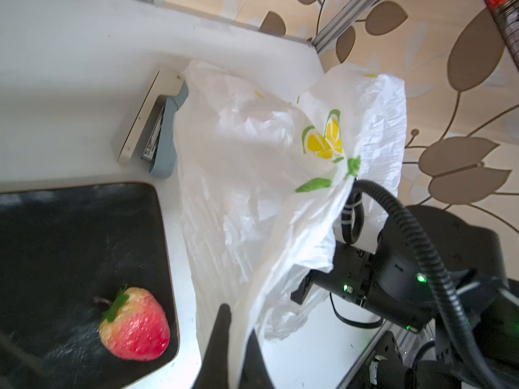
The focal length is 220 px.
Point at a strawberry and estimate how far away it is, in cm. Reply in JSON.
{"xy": [136, 332], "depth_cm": 20.7}
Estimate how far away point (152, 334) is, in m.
0.22
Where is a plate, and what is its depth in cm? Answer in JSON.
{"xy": [24, 253], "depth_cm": 20.9}
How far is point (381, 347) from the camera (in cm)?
45.7
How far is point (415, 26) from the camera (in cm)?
52.0
